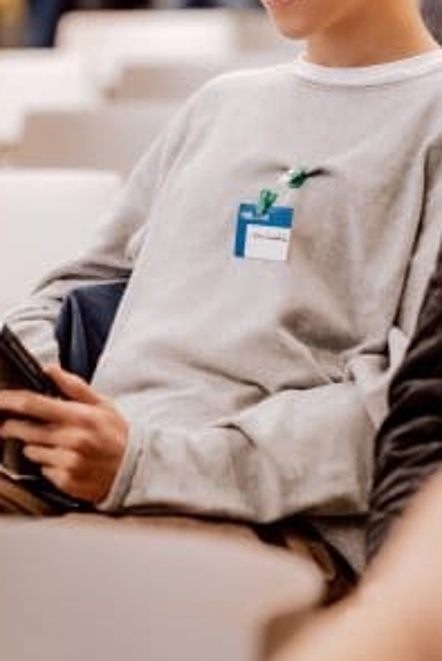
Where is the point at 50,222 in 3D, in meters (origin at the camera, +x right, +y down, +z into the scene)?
(-0.24, -0.15, 3.20)

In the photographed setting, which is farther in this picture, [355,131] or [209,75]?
[209,75]

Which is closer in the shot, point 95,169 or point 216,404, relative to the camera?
point 216,404

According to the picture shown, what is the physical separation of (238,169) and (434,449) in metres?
0.55

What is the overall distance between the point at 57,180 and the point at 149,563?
5.97 feet

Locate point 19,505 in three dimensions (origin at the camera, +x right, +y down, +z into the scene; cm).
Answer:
(-21, 19, 248)

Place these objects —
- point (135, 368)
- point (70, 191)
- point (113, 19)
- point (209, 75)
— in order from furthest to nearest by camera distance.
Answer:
point (113, 19)
point (209, 75)
point (70, 191)
point (135, 368)

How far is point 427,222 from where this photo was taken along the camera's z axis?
7.74 feet

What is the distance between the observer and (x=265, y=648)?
1.52 metres

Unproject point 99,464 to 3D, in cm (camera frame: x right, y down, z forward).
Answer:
(-12, 13, 230)

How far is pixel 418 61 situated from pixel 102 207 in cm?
81

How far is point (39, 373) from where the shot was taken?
2.27 m

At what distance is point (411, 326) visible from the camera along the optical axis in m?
2.35

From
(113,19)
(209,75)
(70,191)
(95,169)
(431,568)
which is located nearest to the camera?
(431,568)

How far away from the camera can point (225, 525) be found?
7.70 ft

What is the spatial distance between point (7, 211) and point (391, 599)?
207 centimetres

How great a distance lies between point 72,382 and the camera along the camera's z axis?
7.55ft

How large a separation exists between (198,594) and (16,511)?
1.08 meters

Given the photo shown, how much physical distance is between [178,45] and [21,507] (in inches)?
132

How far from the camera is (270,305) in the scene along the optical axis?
7.85ft

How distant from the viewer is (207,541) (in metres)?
1.43

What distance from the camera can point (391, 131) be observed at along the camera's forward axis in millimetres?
2399
